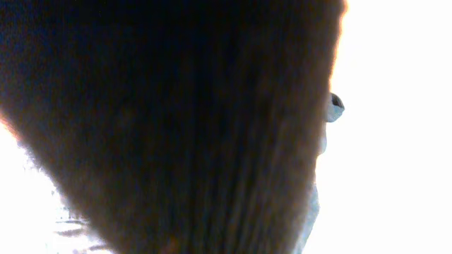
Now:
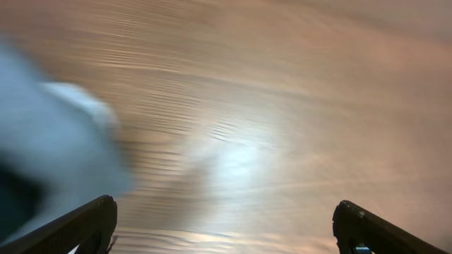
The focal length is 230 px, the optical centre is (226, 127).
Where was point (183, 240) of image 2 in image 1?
out of view
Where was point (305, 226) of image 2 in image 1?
out of view
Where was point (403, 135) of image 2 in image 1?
out of view
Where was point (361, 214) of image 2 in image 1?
on the gripper
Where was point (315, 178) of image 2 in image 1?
out of view
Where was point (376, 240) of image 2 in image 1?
on the gripper
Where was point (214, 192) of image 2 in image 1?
out of view
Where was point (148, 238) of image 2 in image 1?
out of view
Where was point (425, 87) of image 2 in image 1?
out of view
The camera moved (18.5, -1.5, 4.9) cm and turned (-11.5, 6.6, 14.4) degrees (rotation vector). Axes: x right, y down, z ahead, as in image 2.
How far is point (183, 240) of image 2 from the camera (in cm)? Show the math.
Same point in image 1: out of view, so can't triangulate
Depth ≈ 29.4 cm
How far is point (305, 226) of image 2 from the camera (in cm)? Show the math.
Same point in image 1: out of view, so can't triangulate
Depth ≈ 32.9 cm
